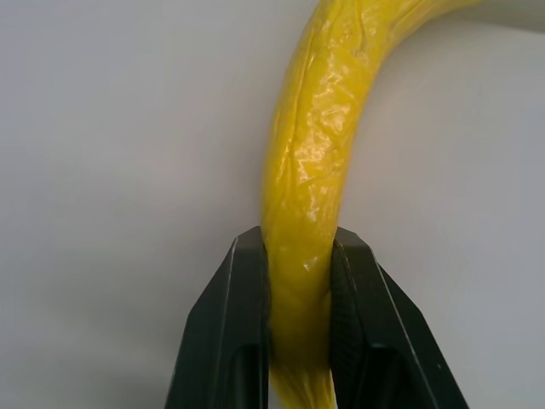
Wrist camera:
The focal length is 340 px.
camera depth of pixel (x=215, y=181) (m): 0.111
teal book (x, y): no teal book visible
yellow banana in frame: yes
